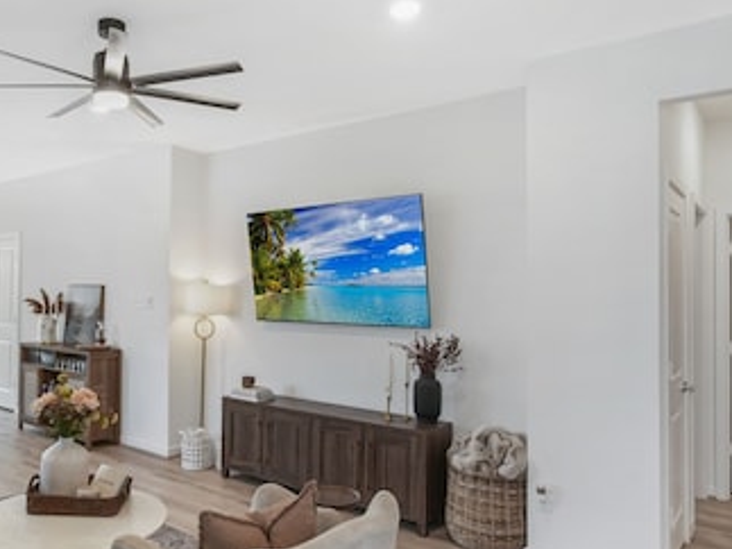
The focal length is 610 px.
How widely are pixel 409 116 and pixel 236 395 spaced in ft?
8.00

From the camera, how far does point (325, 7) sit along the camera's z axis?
2.89m

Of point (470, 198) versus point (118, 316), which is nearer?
point (470, 198)

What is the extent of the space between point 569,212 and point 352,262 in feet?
5.02

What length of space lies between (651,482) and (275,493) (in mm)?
2014

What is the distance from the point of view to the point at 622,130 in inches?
135

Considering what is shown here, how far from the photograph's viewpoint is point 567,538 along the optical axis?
3.42 metres

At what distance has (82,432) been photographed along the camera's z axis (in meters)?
2.55

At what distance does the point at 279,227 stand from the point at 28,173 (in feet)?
11.6

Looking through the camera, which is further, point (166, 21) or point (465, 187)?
point (465, 187)

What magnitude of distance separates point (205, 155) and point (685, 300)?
3.84m

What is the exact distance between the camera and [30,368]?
5772 millimetres

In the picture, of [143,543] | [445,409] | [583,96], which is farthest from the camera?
[445,409]

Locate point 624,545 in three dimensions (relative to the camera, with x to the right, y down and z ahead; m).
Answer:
(1.25, 1.37, 3.28)

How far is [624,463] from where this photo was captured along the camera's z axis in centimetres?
331

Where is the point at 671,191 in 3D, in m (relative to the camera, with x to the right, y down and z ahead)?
(1.57, -0.42, 3.68)

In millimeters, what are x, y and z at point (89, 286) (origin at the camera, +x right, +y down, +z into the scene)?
(-2828, 125, 5765)

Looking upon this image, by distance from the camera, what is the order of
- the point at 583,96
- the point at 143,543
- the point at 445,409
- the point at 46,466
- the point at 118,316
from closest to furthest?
the point at 143,543 < the point at 46,466 < the point at 583,96 < the point at 445,409 < the point at 118,316

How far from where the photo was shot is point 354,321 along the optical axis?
14.8 ft

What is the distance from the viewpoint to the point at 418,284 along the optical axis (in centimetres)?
423

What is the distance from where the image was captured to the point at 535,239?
3603mm

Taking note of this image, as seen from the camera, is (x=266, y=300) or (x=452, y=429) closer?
(x=452, y=429)

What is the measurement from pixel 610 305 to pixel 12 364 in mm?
6373
